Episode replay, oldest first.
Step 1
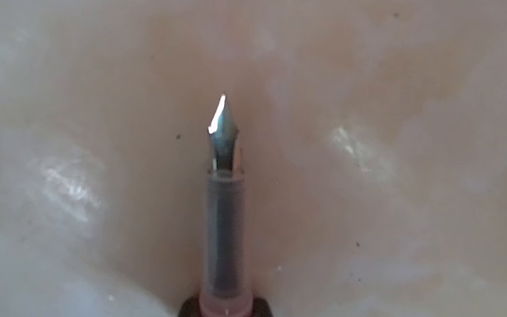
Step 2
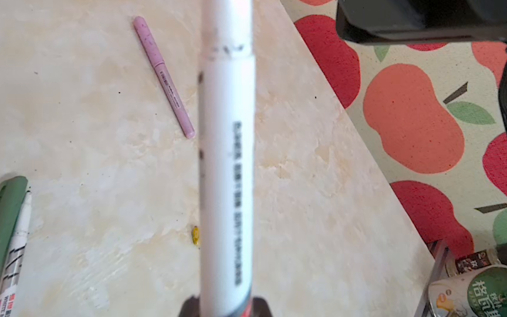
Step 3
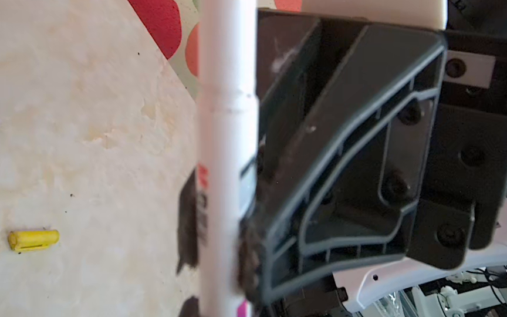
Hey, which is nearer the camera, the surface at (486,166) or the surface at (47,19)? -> The surface at (486,166) is nearer.
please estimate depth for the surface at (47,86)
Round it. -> It's about 41 centimeters away.
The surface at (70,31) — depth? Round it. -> Somewhere near 47 centimeters.
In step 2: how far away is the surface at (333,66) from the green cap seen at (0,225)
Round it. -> Approximately 63 centimeters.
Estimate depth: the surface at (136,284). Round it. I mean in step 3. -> 42 centimeters or so.
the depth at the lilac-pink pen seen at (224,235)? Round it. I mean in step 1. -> Roughly 9 centimeters from the viewpoint.
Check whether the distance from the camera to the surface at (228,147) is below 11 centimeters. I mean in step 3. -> Yes.
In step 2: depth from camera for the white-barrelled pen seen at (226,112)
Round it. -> The camera is 7 centimeters from the white-barrelled pen seen at (226,112).
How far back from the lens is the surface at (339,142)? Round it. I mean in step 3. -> The camera is 8 centimeters from the surface at (339,142).
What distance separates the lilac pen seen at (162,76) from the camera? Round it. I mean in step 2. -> The camera is 41 centimeters from the lilac pen seen at (162,76).
